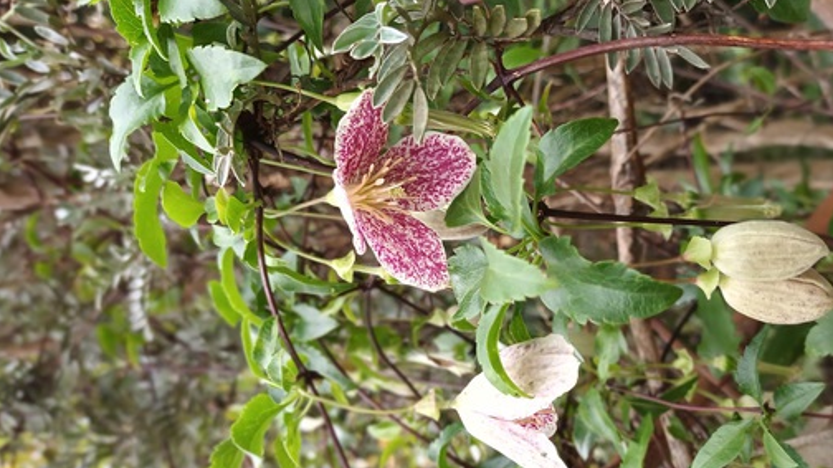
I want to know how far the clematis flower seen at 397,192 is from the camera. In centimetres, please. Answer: Its depth is about 37.7 centimetres.
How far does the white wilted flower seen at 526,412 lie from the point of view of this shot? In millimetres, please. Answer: It's roughly 377 millimetres from the lens.
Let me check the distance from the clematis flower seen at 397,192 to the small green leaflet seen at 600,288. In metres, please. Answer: About 0.063 metres, straight-line.
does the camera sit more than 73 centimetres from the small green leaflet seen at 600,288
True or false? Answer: false
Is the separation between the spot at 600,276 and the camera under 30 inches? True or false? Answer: true
